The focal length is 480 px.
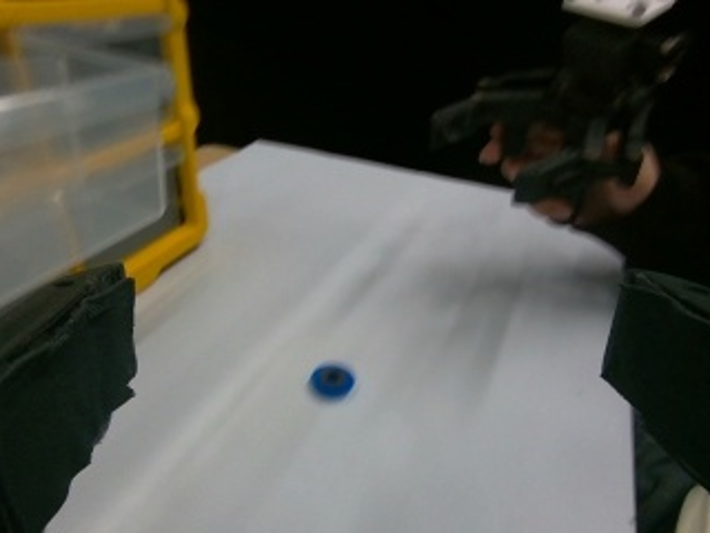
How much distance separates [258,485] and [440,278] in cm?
24.9

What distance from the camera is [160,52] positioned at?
1.159 ft

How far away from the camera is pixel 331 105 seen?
0.726 metres

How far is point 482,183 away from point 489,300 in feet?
0.993

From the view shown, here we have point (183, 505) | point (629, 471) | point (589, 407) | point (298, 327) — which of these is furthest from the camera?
point (298, 327)

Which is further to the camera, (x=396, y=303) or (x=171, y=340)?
(x=396, y=303)

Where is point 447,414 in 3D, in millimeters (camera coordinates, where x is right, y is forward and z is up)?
(58, 309, -93)

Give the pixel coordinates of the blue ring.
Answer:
(331, 380)

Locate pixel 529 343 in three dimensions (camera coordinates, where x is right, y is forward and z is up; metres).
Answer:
(0.131, 0.373, -0.058)

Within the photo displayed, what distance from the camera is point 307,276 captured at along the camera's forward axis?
0.428 m

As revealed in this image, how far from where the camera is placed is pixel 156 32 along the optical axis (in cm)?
33.9

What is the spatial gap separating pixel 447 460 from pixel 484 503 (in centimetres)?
3.0

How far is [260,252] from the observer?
0.456 metres

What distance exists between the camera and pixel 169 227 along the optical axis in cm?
42.2

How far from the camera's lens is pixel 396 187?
607mm

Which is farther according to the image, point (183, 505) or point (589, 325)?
point (589, 325)

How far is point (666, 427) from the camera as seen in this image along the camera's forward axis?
0.083 meters

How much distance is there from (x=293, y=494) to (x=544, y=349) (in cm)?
21.6
